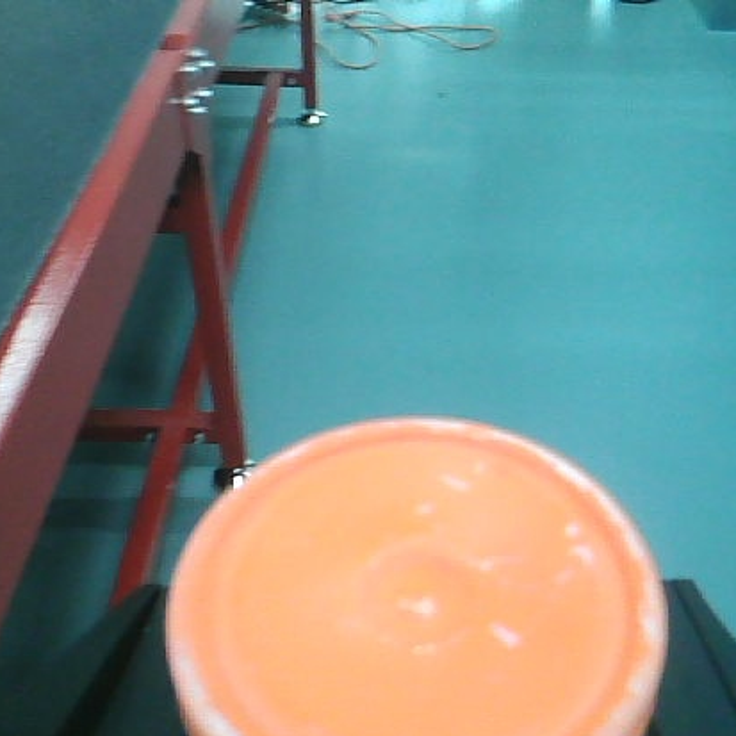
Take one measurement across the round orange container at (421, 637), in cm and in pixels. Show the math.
True span ≈ 5.2 cm
Endpoints: (166, 637), (665, 637)
Apparent span = 665 - 166 = 499 px
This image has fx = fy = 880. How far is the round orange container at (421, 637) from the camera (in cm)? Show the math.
Distance = focal length × true span / apparent span = 880 × 5.2 / 499 = 9.2 cm
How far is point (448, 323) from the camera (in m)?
1.836
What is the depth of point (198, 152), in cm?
103.4
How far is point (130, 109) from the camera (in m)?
0.904
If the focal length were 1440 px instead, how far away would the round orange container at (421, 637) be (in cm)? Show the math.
Distance = focal length × true span / apparent span = 1440 × 5.2 / 499 = 15.0 cm
